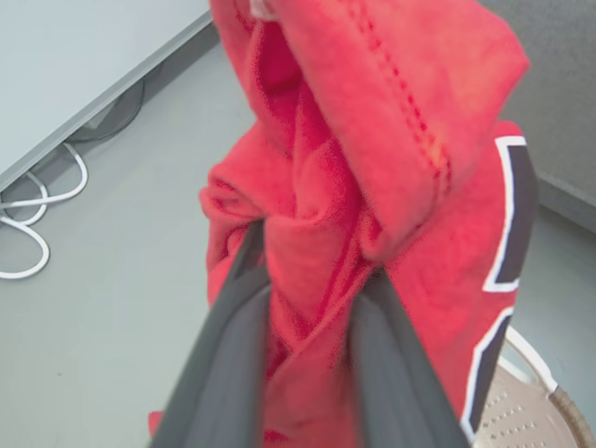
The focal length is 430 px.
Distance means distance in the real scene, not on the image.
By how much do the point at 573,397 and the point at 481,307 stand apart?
1.346 feet

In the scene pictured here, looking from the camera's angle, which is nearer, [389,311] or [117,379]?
[389,311]

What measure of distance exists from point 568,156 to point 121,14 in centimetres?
55.8

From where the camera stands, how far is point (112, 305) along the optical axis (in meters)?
0.54

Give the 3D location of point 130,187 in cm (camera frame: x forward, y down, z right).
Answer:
(61.6, -5.3, -23.8)

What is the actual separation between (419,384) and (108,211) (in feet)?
2.00

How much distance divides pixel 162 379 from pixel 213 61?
50.9 cm

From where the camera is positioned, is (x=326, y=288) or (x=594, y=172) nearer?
(x=326, y=288)

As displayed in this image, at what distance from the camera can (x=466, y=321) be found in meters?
0.10

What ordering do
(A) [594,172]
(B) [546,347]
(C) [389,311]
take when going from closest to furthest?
(C) [389,311]
(A) [594,172]
(B) [546,347]

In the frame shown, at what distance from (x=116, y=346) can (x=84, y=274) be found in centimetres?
11.2

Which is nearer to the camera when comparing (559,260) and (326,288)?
(326,288)

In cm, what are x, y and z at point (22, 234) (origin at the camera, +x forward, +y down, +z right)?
(60.2, 1.4, -38.1)

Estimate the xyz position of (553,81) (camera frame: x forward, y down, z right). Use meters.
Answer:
(0.309, -0.111, 0.200)

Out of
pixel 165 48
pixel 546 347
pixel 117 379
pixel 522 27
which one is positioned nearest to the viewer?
pixel 522 27

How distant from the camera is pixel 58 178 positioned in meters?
0.64

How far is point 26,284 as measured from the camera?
0.56 m

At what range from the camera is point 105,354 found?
1.672 ft

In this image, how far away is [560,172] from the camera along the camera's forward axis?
0.37m

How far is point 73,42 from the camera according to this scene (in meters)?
0.53

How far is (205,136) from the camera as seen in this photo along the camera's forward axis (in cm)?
64.5

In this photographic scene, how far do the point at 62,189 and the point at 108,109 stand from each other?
147 mm

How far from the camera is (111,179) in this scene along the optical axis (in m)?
0.63
